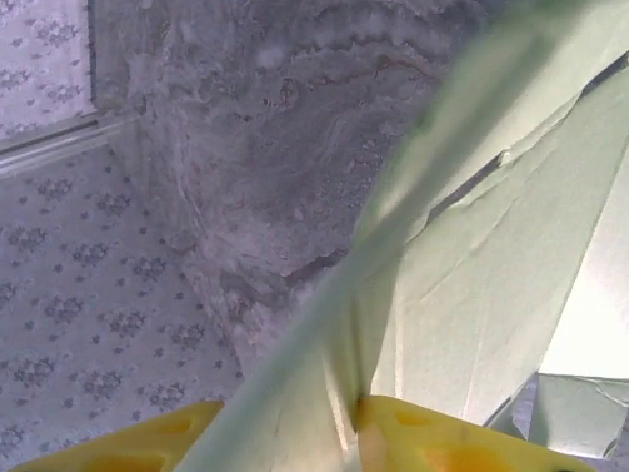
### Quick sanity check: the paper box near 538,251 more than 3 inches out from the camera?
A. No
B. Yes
B

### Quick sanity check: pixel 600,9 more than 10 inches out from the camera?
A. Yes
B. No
B

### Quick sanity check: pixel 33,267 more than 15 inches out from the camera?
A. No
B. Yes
B

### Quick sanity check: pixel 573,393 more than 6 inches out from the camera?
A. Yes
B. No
A

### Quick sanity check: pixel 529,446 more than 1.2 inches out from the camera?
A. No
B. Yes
B

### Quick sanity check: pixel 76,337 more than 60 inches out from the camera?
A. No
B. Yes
A

